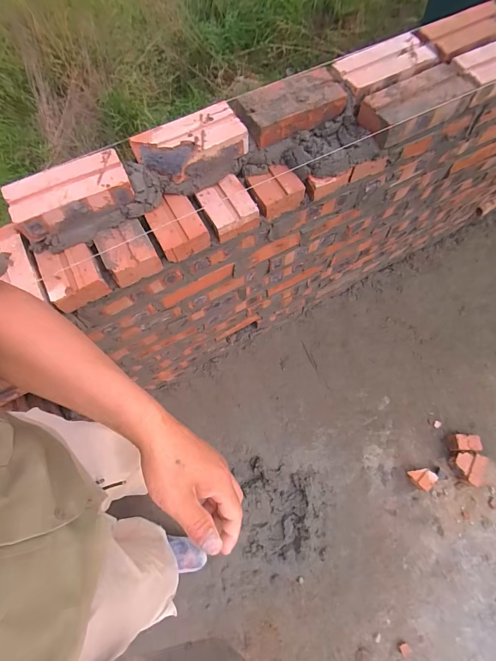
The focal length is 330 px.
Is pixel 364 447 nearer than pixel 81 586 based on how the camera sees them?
No

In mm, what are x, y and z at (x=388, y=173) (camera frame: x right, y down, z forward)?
(321, -357, 757)

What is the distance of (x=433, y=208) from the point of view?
1073mm

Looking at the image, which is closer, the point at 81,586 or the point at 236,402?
the point at 81,586

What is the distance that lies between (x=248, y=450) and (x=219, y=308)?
0.550 meters

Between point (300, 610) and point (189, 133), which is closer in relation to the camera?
point (189, 133)

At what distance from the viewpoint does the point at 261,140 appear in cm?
65.7

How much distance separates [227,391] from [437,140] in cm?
96.6

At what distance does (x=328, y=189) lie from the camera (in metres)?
0.695

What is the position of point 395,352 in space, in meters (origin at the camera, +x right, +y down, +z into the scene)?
(0.571, 0.085, 1.283)

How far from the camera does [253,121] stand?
25.70 inches

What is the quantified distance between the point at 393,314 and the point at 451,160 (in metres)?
0.610

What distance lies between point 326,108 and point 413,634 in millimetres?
1442

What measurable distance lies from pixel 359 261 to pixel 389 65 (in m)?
0.579

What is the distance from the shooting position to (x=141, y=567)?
23.69 inches

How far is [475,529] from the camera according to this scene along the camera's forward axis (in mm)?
1095

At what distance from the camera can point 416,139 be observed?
69.3 centimetres

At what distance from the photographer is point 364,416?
1.211 meters

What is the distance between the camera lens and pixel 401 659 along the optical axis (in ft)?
3.226

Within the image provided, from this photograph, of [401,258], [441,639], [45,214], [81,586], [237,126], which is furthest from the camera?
[401,258]

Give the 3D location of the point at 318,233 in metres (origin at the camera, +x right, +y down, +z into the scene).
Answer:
(0.178, -0.246, 0.847)

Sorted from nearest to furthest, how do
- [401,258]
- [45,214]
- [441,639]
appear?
[45,214] < [441,639] < [401,258]

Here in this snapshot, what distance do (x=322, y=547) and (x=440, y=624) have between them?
39.5 centimetres
